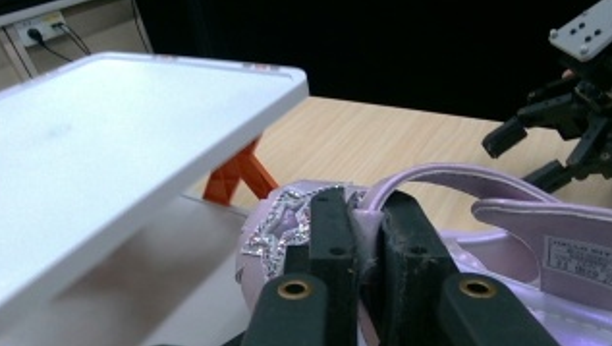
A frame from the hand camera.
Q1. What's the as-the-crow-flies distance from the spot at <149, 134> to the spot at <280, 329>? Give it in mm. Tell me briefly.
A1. The spot at <149, 134> and the spot at <280, 329> are 217 millimeters apart.

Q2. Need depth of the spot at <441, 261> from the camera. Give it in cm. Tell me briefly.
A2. The camera sees the spot at <441, 261> at a depth of 7.7 centimeters.

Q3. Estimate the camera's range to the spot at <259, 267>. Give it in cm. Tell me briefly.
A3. The spot at <259, 267> sits 15.0 centimeters from the camera.

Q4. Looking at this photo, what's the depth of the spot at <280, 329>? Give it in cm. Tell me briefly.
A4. Relative to the camera, the spot at <280, 329> sits at a depth of 6.2 centimeters.

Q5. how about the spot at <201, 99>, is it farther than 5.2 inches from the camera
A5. yes

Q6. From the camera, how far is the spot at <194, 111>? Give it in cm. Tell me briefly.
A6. The estimated depth of the spot at <194, 111> from the camera is 27.1 centimeters.

